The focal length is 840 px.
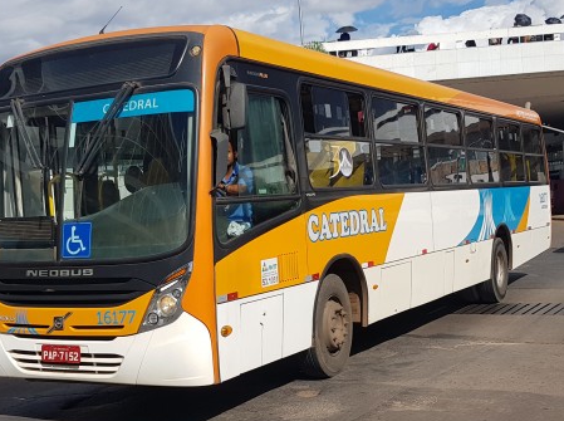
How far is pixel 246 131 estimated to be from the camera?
7.11 meters

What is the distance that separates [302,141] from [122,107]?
1956mm

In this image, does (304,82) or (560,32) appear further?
(560,32)

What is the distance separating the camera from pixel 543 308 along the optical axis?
41.7 ft

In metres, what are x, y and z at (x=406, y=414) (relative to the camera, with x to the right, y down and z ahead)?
(1.00, 1.64, 6.76)

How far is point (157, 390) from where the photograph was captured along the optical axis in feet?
26.7

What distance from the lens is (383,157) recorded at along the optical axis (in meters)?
9.67

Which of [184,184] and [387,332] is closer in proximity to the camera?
[184,184]

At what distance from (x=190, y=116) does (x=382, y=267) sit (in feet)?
11.8

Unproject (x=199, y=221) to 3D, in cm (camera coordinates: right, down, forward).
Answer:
(-62, 8, 628)

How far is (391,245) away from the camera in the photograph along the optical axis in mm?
9565

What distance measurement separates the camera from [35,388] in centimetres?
857

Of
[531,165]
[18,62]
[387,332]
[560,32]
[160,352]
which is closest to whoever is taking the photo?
[160,352]

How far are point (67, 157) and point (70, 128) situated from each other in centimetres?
25

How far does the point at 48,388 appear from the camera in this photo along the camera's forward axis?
28.0 ft

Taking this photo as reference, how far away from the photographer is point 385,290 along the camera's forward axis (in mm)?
9354

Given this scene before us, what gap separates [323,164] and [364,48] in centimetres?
2196

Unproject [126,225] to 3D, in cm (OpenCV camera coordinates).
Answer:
(-119, 12, 638)

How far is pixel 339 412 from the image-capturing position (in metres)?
6.87

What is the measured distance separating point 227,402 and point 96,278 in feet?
6.26

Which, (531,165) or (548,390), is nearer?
(548,390)

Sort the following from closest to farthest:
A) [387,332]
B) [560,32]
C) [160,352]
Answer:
[160,352], [387,332], [560,32]

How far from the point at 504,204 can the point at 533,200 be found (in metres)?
2.00
